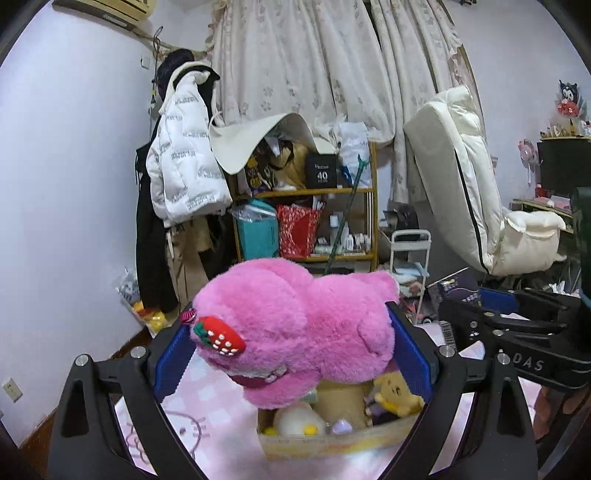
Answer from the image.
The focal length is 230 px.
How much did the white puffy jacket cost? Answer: I can't tell the jacket's price from the photo.
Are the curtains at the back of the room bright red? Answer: No, the curtains are a pale cream or white colour.
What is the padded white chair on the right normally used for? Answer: It is normally used for sitting on.
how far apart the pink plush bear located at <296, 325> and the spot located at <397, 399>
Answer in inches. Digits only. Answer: 10.6
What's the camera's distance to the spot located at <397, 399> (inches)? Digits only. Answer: 9.0
